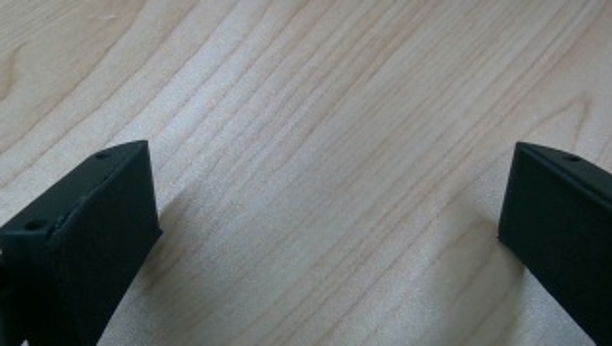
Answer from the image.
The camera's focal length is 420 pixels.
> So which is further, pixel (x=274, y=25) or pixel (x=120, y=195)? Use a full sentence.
For pixel (x=274, y=25) versus pixel (x=120, y=195), the deeper object is pixel (x=274, y=25).
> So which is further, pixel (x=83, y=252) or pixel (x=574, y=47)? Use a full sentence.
For pixel (x=83, y=252) versus pixel (x=574, y=47), the deeper object is pixel (x=574, y=47).
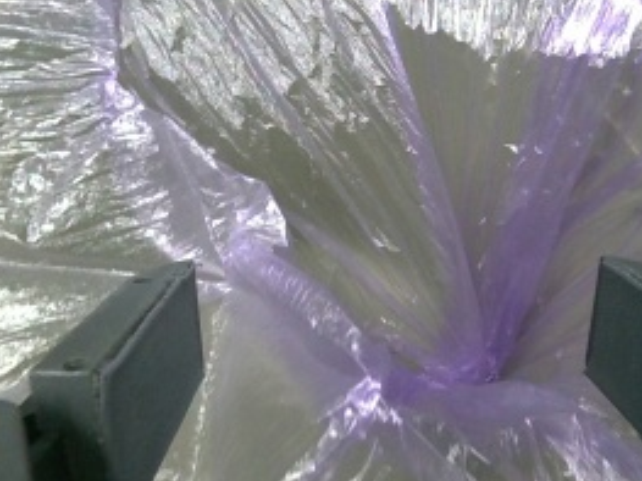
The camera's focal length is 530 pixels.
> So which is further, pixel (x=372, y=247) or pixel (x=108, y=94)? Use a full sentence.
For pixel (x=372, y=247) versus pixel (x=108, y=94), the deeper object is pixel (x=372, y=247).
